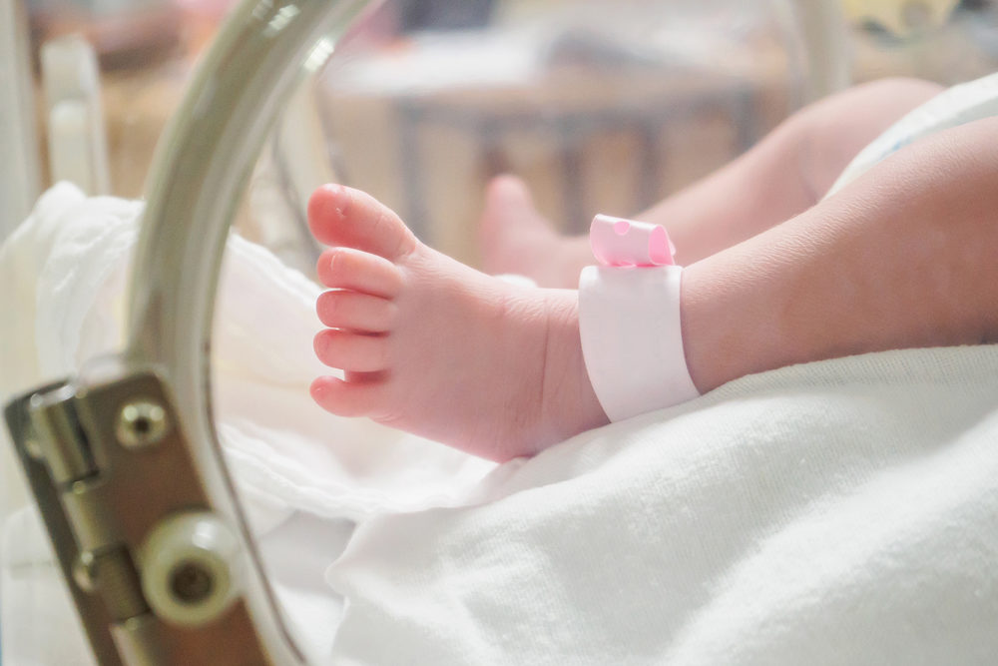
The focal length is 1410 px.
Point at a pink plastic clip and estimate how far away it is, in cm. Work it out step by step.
Location: (630, 243)
Endpoints: (589, 235), (675, 251)
Apparent size = sqrt((675 - 589)^2 + (251 - 235)^2) = 87 px
Physical size ≈ 1.6 cm
Distance from the camera = focal length * physical size / apparent size = 1410 * 1.6 / 87 = 25.9 cm
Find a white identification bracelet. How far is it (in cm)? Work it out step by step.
Location: (633, 321)
Endpoints: (621, 219), (643, 412)
Apparent size = sqrt((643 - 621)^2 + (412 - 219)^2) = 194 px
Physical size ≈ 3.4 cm
Distance from the camera = focal length * physical size / apparent size = 1410 * 3.4 / 194 = 24.7 cm
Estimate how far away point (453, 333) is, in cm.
25.6
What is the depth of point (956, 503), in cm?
20.9
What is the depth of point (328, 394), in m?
0.247
